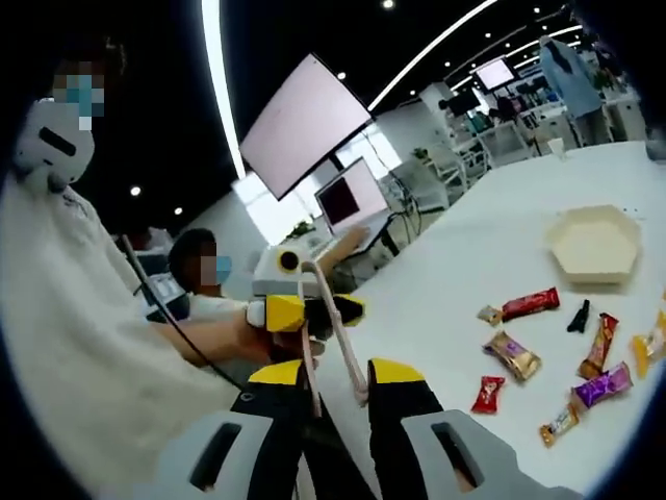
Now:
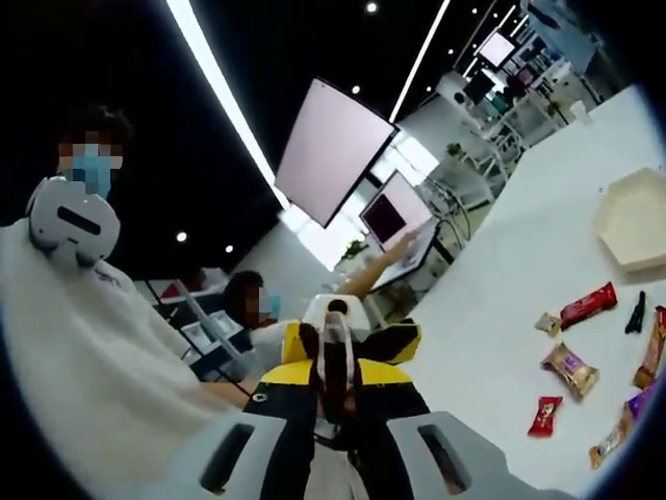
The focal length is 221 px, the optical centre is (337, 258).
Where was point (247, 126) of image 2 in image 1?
[225, 86]
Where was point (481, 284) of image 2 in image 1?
[426, 275]
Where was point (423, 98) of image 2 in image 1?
[404, 99]
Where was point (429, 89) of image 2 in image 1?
[412, 92]
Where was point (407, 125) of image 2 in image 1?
[381, 121]
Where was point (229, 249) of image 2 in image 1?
[178, 211]
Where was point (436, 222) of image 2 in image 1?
[389, 213]
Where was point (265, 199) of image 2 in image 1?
[224, 165]
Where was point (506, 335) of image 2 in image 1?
[448, 322]
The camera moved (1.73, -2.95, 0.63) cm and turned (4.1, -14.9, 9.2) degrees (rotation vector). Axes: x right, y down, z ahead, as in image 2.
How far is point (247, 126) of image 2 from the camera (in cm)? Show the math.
Same point in image 1: (225, 86)
Lens distortion: too large to triangulate
Depth: about 170.3 cm
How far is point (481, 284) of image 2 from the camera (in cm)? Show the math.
Same point in image 1: (426, 275)
Lens distortion: too large to triangulate
Depth: about 41.7 cm
